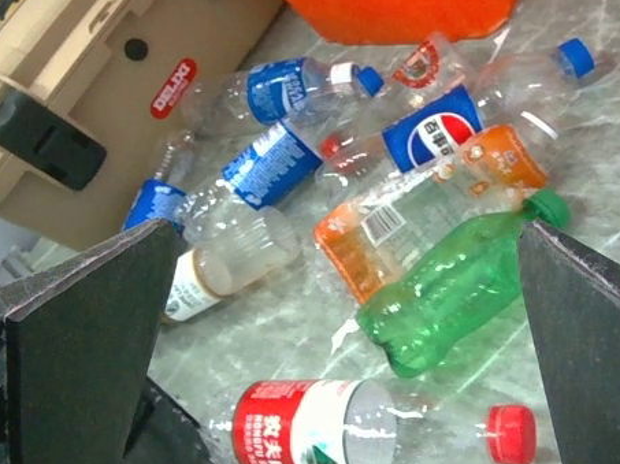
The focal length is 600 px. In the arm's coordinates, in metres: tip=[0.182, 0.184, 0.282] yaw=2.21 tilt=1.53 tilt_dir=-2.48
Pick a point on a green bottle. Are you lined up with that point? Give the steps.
Green bottle: pixel (457, 288)
Going straight down, the gripper lands at: (599, 446)
Error right in the picture: about -0.056 m
Error up in the picture: about 0.089 m
Picture right, in the arm's axes = (cos(yaw), sin(yaw)) = (cos(2.21), sin(2.21)) = (-0.597, 0.803)
Picture up, in the arm's axes = (-sin(yaw), cos(yaw)) = (-0.803, -0.597)
Move = error right * picture right + error up * picture up = -0.056 * (-0.597, 0.803) + 0.089 * (-0.803, -0.597) = (-0.038, -0.098) m
Goal = tip + move = (0.182, 0.184) + (-0.038, -0.098) = (0.144, 0.086) m
Length of the move = sqrt((-0.038)^2 + (-0.098)^2) = 0.105 m
Lined up (within 0.02 m)? 0.105 >= 0.02, so no
